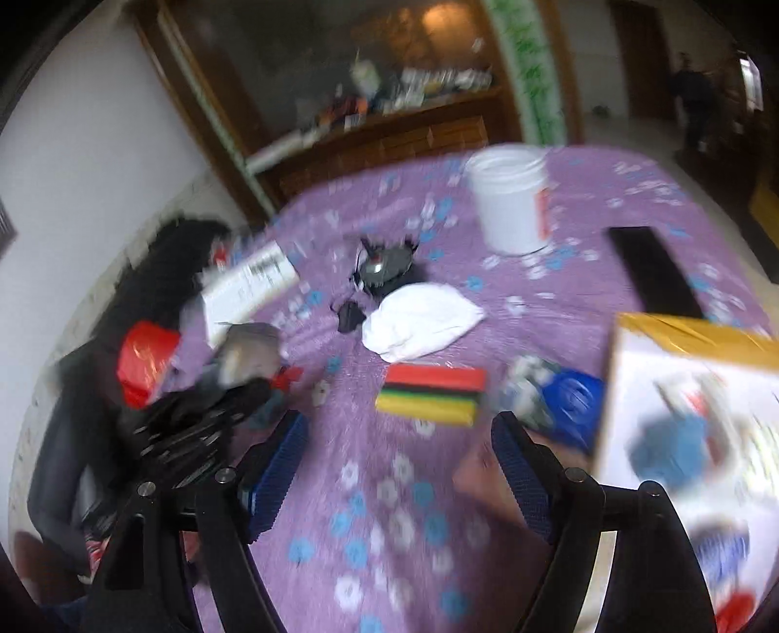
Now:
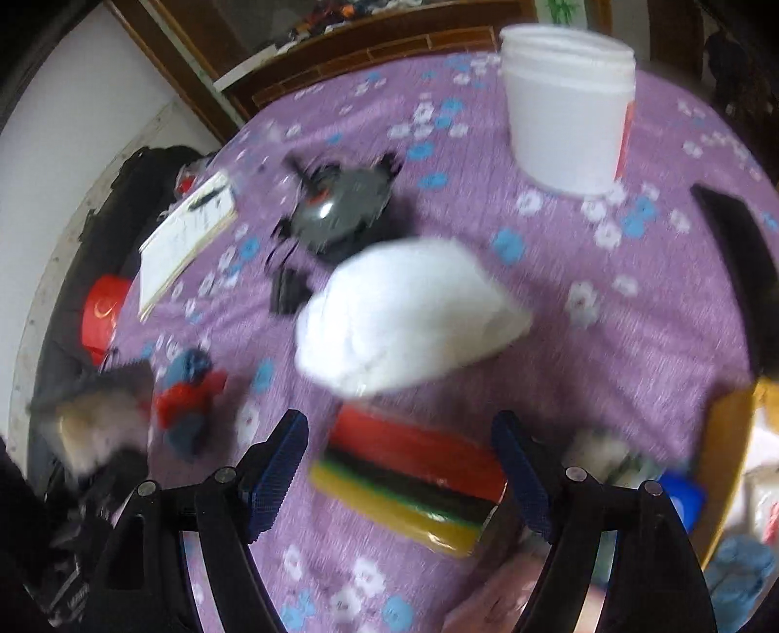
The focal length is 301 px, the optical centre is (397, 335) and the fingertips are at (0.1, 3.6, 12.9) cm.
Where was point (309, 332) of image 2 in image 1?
[372, 328]
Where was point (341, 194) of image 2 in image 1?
[387, 258]
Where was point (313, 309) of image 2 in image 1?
[373, 317]
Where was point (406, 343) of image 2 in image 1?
[424, 330]
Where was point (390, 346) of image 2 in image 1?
[416, 332]
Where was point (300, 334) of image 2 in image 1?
[365, 331]
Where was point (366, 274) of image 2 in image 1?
[402, 298]
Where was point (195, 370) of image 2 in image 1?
[276, 371]
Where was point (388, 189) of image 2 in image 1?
[411, 257]
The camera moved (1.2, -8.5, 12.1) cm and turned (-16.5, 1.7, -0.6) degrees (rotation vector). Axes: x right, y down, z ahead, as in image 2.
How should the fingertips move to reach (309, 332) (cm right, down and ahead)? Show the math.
Match in image 1: (372, 328)
Lens distortion: small
With the camera's turn undone = (372, 328) rotated by (16.5, -1.7, 0.6) degrees = (362, 238)
Disparity in y = 238 − 332 = -94 px
Pixels from centre = 238 − 335 = -97 px
Depth = (focal length × move down − pixels from centre × move ahead) / disparity = (301 × (-8.5) − (-97) × 12.1) / (-94) = (-2558.5 − (-1173.7)) / (-94) = -1384.8 / (-94) = 14.7 cm
Right of the camera ≈ -4.5 cm
Down from the camera ≈ -0.2 cm
From the fingertips = (right, down, depth) − fingertips = (-4.5, -0.2, 14.7) − (0.1, 3.6, 12.9) = (-4.6, -3.8, 1.8) cm
Would closing now pinch that exact spot? no
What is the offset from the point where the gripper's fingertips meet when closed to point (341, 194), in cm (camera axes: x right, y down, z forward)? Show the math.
Match in image 1: (387, 258)
Lens distortion: too large to triangulate
Depth ≈ 14.2 cm
Right of the camera ≈ -2.9 cm
Down from the camera ≈ -7.3 cm
From the fingertips = (right, down, depth) − fingertips = (-2.9, -7.3, 14.2) − (0.1, 3.6, 12.9) = (-3.0, -10.9, 1.3) cm
Would closing now pinch that exact spot? no
